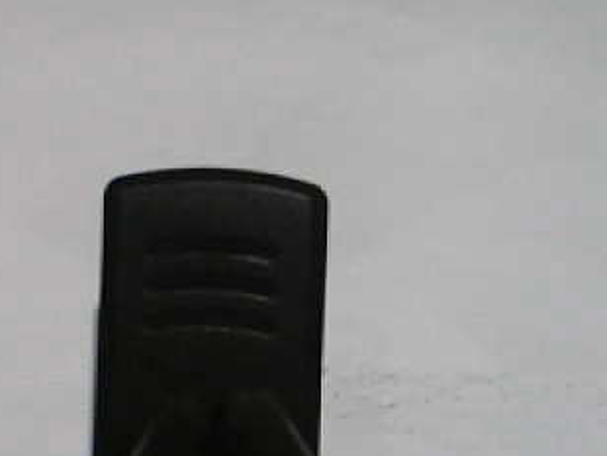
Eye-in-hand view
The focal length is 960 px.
In camera coordinates, the spot at (592, 116) has a depth of 24 centimeters.
In this photo, of the spot at (32, 327) and the spot at (320, 22), the more distant one is the spot at (320, 22).
In this photo, of the spot at (230, 323) and the spot at (216, 102), the one closer to the camera is the spot at (230, 323).
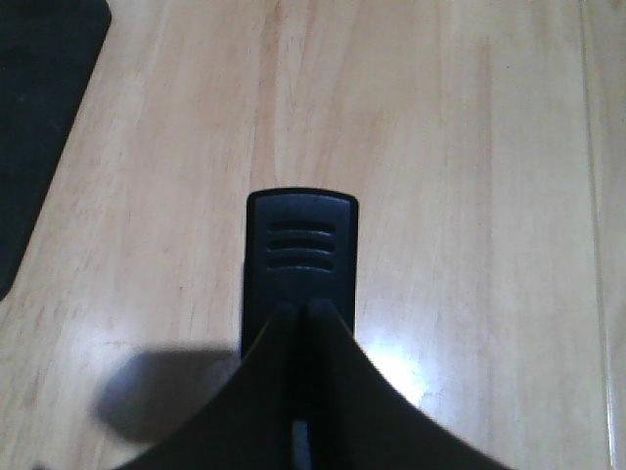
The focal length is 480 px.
In camera coordinates, the spot at (300, 138) has a depth of 24 centimeters.
In this photo, of the spot at (259, 410) and the spot at (399, 204), the more distant one is the spot at (399, 204).
In this photo, of the spot at (297, 391) and the spot at (248, 440), the one closer to the camera is the spot at (248, 440).
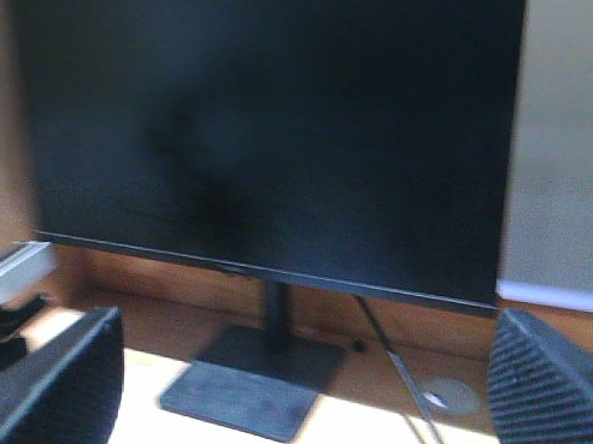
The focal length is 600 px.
In camera coordinates, the spot at (403, 286) has a depth of 57 centimeters.
In this photo, of the spot at (430, 25) and the spot at (193, 359), the more distant one is the spot at (193, 359).
In this photo, of the spot at (428, 282) and the spot at (37, 49), the one closer to the camera is the spot at (428, 282).
